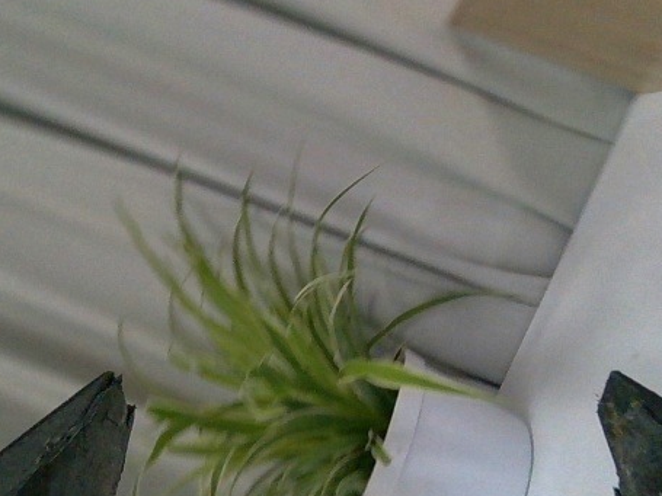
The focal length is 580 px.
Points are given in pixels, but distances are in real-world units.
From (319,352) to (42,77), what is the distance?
0.398m

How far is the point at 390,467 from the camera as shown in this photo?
46.3 centimetres

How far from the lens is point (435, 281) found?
0.622 meters

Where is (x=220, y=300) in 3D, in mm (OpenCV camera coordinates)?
(-99, 47, 511)

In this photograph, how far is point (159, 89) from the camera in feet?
1.928

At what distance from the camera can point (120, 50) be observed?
1.904ft

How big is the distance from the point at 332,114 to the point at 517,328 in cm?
30.0

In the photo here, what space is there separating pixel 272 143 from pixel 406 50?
0.160 metres

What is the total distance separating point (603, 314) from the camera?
492 millimetres

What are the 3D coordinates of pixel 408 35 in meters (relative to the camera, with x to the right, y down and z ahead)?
(0.075, -0.208, 0.583)

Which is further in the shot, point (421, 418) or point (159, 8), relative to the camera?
point (159, 8)

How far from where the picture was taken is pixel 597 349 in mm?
479

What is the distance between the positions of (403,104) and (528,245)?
0.650 feet

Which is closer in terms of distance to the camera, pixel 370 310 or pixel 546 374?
pixel 546 374

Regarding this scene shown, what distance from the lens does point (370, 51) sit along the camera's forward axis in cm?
58.5

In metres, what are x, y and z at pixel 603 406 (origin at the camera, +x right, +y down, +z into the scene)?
(0.046, 0.027, 0.100)

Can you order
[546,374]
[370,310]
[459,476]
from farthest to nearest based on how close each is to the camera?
[370,310] > [546,374] > [459,476]

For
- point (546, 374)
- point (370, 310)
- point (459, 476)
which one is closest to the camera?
point (459, 476)

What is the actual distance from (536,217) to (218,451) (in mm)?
396

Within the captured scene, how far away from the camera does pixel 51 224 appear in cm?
60.5

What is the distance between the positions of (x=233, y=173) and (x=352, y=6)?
0.661 ft

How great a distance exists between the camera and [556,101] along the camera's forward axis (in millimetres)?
596

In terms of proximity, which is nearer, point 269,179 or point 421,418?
point 421,418
